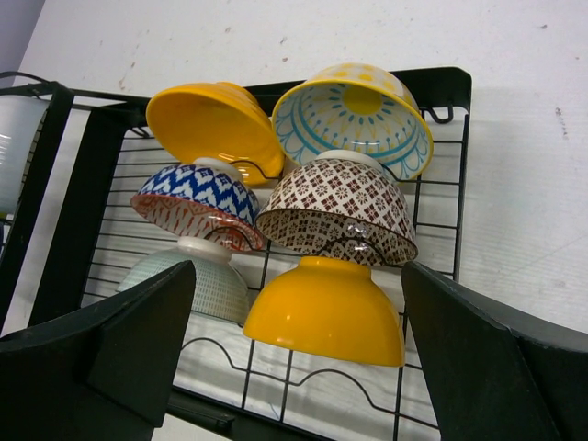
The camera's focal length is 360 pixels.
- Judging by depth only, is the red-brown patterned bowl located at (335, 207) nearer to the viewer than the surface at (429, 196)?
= Yes
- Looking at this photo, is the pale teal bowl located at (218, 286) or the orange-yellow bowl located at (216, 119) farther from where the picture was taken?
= orange-yellow bowl
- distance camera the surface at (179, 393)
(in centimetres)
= 31.8
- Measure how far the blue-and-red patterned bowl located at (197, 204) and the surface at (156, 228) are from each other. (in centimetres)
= 18.6
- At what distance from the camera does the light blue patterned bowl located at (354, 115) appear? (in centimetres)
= 30.4
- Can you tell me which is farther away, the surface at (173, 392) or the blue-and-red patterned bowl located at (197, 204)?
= surface at (173, 392)
